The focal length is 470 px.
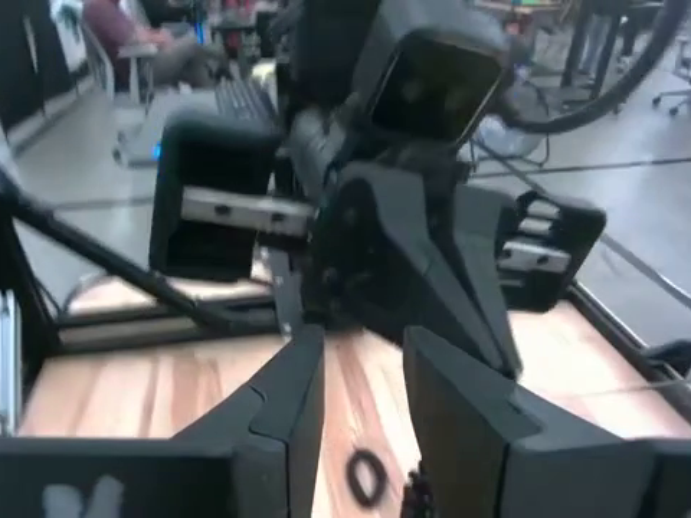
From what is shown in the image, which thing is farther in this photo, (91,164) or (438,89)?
(91,164)

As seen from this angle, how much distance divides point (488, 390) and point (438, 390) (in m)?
0.011

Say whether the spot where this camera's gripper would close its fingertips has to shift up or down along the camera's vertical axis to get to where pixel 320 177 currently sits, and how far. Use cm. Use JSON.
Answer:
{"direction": "up", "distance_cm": 5.0}

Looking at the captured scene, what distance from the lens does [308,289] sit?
16.4 centimetres

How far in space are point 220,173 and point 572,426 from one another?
0.132 metres

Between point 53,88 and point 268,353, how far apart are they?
14.661 ft

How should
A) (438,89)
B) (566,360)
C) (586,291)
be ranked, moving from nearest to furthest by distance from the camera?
(438,89) < (566,360) < (586,291)

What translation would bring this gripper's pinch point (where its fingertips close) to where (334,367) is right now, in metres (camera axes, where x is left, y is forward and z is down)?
(0.019, 0.461, 0.113)

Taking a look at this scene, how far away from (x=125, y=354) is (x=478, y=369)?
0.587 m

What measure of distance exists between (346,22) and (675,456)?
0.219 metres

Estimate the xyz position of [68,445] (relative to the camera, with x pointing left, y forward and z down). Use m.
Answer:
(0.021, 0.035, 0.014)

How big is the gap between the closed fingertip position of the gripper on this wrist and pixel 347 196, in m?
0.060

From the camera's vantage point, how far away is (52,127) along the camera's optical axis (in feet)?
12.906

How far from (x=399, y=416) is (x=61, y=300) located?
19.65 inches

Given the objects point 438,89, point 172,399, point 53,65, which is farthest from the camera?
point 53,65

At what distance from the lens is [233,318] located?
0.597 meters

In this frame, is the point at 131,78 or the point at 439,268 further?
the point at 131,78

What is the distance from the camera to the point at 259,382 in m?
0.075

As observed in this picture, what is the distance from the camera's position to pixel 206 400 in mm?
520

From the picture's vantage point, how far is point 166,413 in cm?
50.3

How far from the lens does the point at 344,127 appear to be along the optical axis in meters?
0.183

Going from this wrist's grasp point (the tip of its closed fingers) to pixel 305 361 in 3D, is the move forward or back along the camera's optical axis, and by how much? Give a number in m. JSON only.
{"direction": "back", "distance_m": 0.024}

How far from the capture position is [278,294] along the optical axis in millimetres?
636

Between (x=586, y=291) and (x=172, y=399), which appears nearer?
(x=172, y=399)

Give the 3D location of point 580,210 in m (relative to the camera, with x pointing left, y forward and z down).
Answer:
(-0.099, 0.203, -0.020)

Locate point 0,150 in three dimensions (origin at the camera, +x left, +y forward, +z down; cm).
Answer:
(267.1, 345.9, -84.2)

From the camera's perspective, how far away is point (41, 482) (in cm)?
3.5
